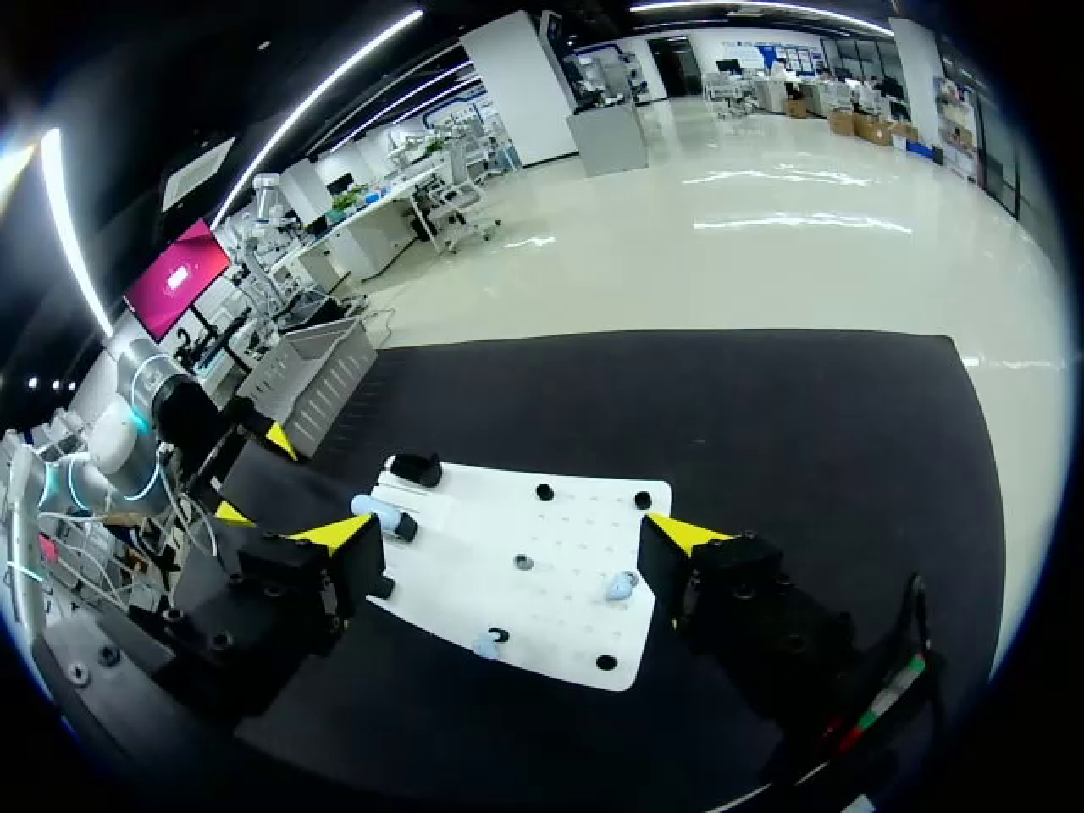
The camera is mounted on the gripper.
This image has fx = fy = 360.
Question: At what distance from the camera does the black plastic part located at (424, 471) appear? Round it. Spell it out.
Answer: Thirty-two centimetres.

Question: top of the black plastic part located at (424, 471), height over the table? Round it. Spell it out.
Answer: Three centimetres.

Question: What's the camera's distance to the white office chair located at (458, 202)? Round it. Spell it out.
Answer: Two hundred eighty-nine centimetres.

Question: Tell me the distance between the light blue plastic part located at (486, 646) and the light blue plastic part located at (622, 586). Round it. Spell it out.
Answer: Ten centimetres.

